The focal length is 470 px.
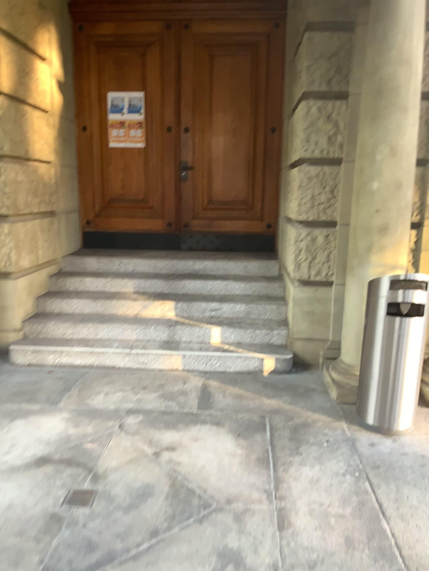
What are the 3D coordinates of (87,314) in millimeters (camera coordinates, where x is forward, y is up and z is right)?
(4477, -335, -1198)

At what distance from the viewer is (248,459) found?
106 inches

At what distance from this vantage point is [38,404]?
333 centimetres

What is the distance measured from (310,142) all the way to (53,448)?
3084mm

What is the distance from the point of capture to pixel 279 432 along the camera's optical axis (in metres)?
3.00

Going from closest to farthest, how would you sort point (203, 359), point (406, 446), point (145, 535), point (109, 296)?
1. point (145, 535)
2. point (406, 446)
3. point (203, 359)
4. point (109, 296)

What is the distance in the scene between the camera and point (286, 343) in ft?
13.9

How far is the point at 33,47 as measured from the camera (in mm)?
4402

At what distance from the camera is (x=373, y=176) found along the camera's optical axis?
3334 mm

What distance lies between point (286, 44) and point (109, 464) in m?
4.23

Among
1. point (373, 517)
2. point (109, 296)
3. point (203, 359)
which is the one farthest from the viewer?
point (109, 296)

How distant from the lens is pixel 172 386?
3.65 metres

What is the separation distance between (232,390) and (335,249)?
1.38 m

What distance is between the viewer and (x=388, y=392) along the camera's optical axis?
2.99 metres

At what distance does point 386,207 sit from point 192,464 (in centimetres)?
212

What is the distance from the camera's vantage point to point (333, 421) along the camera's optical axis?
3154 mm

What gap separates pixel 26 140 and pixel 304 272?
9.13ft

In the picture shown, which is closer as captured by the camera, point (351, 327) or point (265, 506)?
point (265, 506)

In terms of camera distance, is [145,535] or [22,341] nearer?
[145,535]

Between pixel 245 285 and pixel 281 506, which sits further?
pixel 245 285

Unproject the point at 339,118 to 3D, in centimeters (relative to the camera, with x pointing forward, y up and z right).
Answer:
(363, 124, 97)

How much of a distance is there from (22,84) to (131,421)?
3.13 meters

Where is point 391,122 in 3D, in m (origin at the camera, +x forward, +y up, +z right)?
(3.20, 1.06, 1.20)
